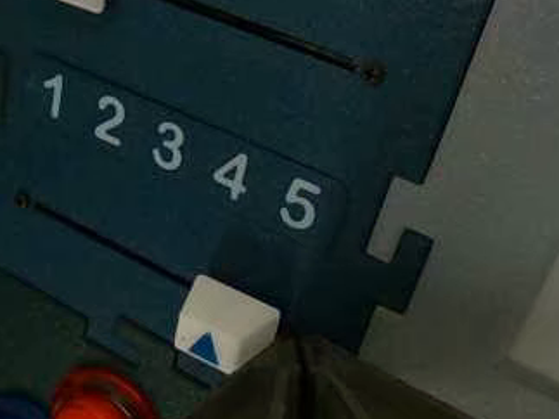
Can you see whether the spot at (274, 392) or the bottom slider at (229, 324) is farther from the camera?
bottom slider at (229, 324)
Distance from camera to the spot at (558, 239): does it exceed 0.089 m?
Yep
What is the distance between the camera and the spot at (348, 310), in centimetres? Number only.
14.0
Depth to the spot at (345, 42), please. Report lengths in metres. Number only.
0.126
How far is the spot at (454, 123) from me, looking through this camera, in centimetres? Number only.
12.2
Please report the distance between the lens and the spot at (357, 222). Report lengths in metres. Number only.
0.134
